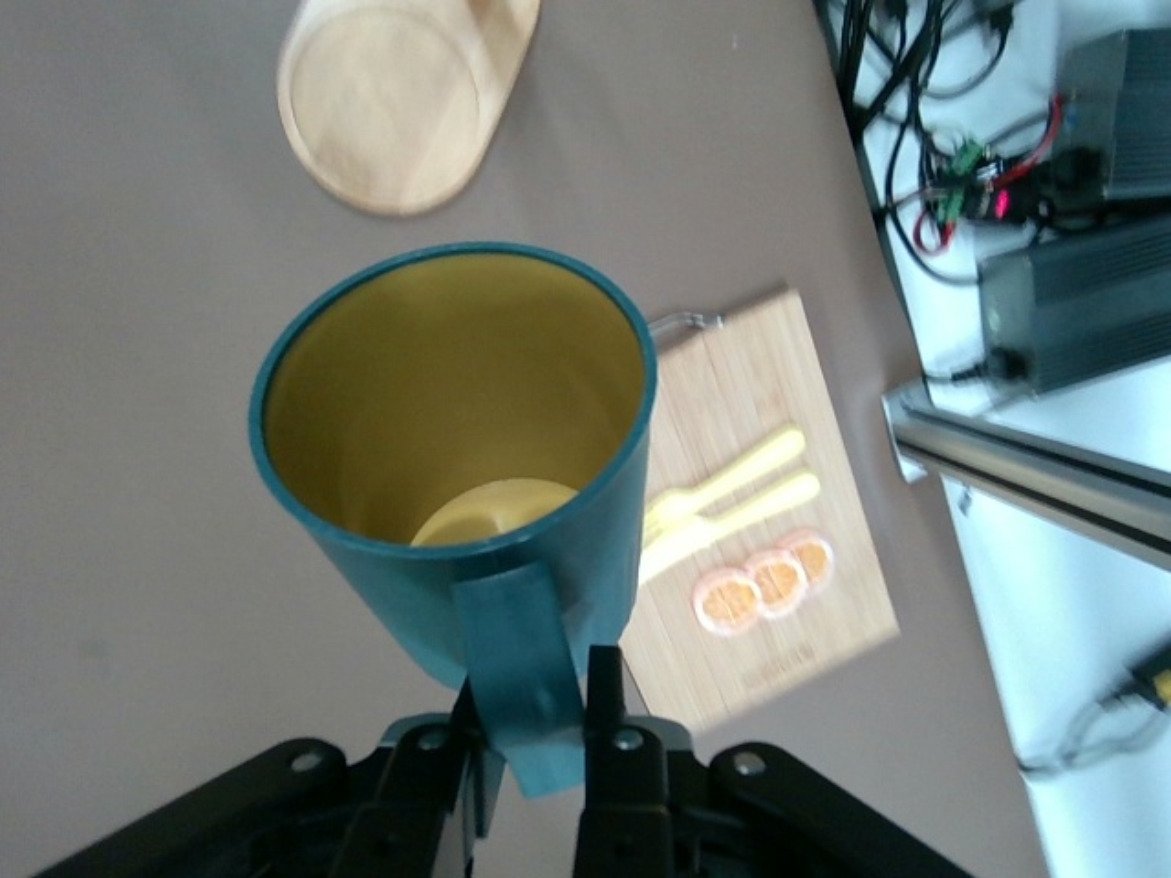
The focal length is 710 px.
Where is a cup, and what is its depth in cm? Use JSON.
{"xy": [449, 419], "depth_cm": 19.3}
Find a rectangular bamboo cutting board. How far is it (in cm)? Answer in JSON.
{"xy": [738, 383], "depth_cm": 55.9}
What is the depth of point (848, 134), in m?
0.547
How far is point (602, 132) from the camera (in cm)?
50.9
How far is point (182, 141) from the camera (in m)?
0.457
